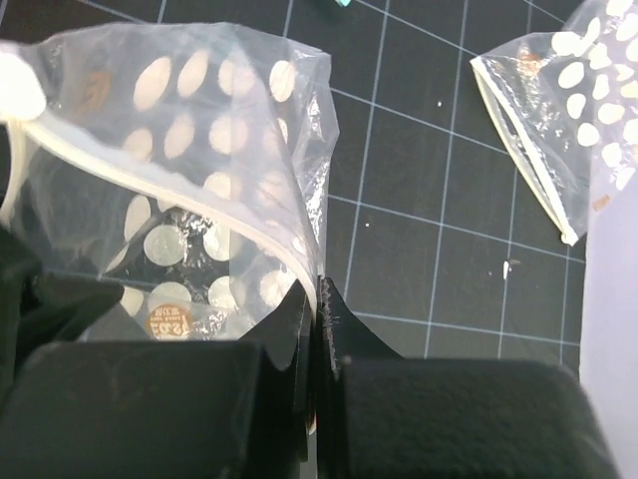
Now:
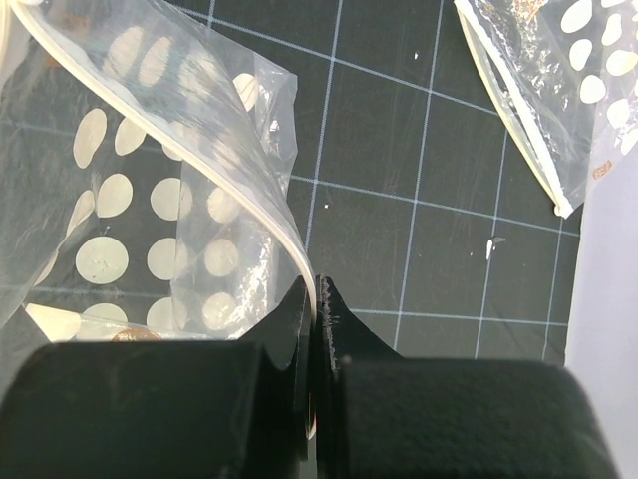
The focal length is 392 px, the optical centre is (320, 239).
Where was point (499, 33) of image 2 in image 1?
[508, 87]
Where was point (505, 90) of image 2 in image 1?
[515, 133]
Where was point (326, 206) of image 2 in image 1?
[367, 224]
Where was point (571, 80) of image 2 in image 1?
[570, 126]
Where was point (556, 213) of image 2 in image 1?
[563, 240]
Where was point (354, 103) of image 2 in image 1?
[390, 140]
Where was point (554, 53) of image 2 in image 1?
[554, 104]
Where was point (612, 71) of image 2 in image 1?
[603, 120]
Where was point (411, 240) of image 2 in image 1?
[438, 259]
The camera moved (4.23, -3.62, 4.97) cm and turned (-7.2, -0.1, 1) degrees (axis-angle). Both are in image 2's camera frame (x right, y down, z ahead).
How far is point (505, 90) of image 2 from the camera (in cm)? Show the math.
In image 1: (515, 133)
Lens distortion: small
Without the rotation = (515, 133) rotated by (7.2, 0.1, -1) degrees = (522, 74)
Shift in x = 522 − 505 = 17 px
Pixels from centre = 522 − 320 = 202 px
Depth = (focal length × move right − pixels from centre × move ahead) ÷ shift = (392 × 4.23 − 202 × 4.97) ÷ 17 = (1658.16 − 1003.94) ÷ 17 = 654.22 ÷ 17 = 38.5 cm
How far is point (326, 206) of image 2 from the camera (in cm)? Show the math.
In image 1: (367, 224)
Lens distortion: small
Without the rotation = (367, 224) rotated by (7.2, 0.1, -1) degrees = (368, 173)
Shift in x = 368 − 326 = 42 px
Pixels from centre = 368 − 320 = 48 px
Depth = (focal length × move right − pixels from centre × move ahead) ÷ shift = (392 × 4.23 − 48 × 4.97) ÷ 42 = (1658.16 − 238.56) ÷ 42 = 1419.6 ÷ 42 = 33.8 cm
